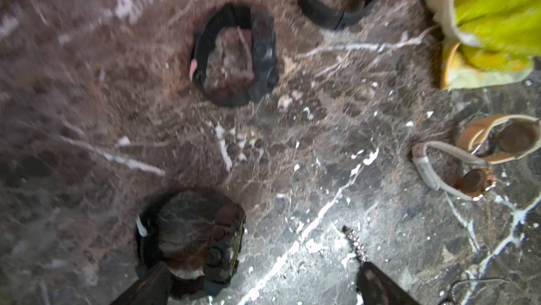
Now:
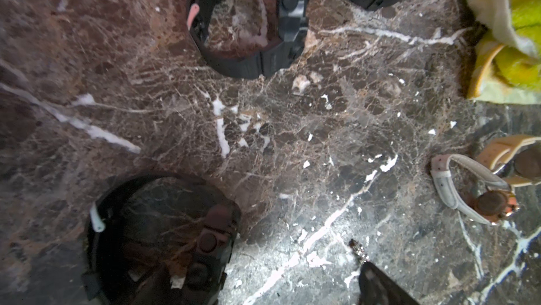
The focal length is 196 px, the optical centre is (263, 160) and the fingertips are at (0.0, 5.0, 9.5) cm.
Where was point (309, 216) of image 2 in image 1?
[303, 210]
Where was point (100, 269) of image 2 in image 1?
[147, 264]
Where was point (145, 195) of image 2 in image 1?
[171, 206]
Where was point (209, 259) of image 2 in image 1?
[220, 245]
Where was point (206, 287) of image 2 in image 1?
[220, 265]
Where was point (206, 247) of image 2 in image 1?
[217, 237]
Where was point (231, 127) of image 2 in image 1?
[231, 146]
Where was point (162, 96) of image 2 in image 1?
[177, 130]
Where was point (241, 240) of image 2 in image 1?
[249, 234]
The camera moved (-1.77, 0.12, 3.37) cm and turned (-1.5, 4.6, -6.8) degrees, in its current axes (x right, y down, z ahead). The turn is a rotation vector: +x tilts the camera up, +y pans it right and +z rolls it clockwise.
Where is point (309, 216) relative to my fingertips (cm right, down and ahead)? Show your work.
In image 1: (303, 210)
Lens distortion: small
With the camera's turn undone = (303, 210) rotated by (1.5, -4.6, 6.8) degrees = (281, 207)
Shift in x = 281 - 309 = -28 px
Pixels from centre = 281 - 263 = 18 px
Depth = (focal length * move right - pixels from centre * move ahead) / shift = (196 * (-1.77) - 18 * 3.37) / (-28) = (-346.92 - 60.66) / (-28) = -407.58 / (-28) = 14.6 cm
Right of the camera: about 3.5 cm
Down from the camera: about 3.9 cm
Offset = (right, down, depth) - fingertips = (3.5, 3.9, 14.6) - (0.0, 5.0, 9.5) = (3.5, -1.1, 5.1) cm
Between the fingers? no
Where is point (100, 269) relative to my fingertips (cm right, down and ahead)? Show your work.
In image 1: (147, 264)
Lens distortion: small, but non-square pixels can throw off triangulation
Estimated depth: about 10.0 cm
Right of the camera: about -8.3 cm
Down from the camera: about 5.2 cm
Offset = (right, down, depth) - fingertips = (-8.3, 5.2, 10.0) - (0.0, 5.0, 9.5) = (-8.3, 0.2, 0.5) cm
Between the fingers? no
